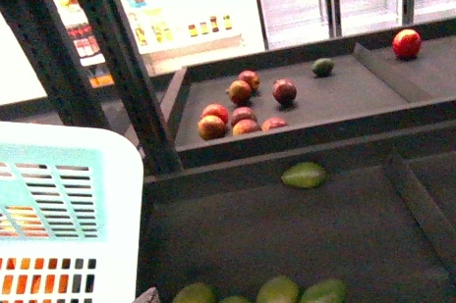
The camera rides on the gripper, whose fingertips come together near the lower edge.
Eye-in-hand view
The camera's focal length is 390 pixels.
Query: Tell me the gap between the fingertips and the basket at (55, 190). Reply in plain English.
Result: Close to 35.0 centimetres.
